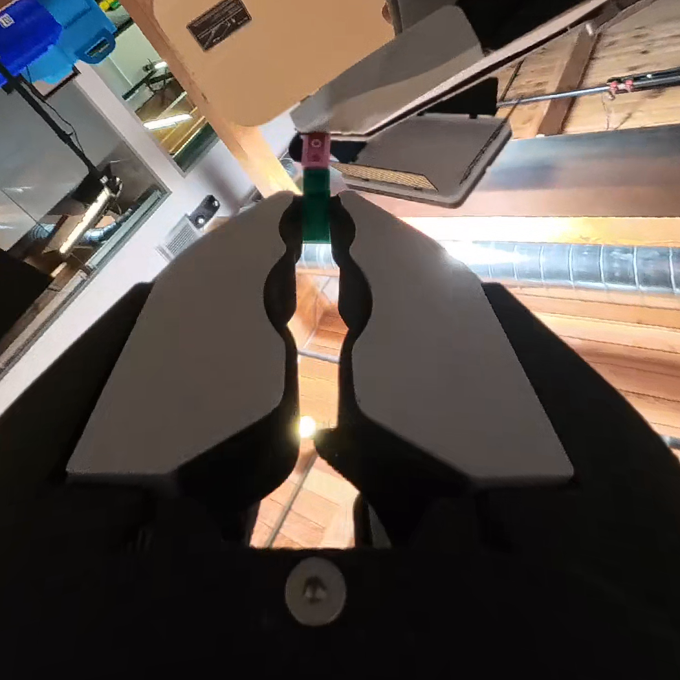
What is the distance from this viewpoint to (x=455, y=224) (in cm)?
303.7

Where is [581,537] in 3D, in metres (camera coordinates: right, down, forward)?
(0.027, 0.020, 0.065)

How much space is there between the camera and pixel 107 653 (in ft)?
0.171

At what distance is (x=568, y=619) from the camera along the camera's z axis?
55 mm

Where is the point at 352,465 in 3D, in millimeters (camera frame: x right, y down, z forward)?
(2, 16, 80)

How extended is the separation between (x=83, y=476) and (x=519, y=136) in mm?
4618

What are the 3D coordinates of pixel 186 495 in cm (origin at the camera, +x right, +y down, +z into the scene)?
(-1.9, 1.7, 6.8)

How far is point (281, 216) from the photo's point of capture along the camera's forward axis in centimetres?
11.0

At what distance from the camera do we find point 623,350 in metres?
2.784

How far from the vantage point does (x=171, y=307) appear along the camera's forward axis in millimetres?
89

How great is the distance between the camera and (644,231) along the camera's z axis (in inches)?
96.05

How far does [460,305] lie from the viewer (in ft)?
0.301

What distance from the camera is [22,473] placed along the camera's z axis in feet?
0.222
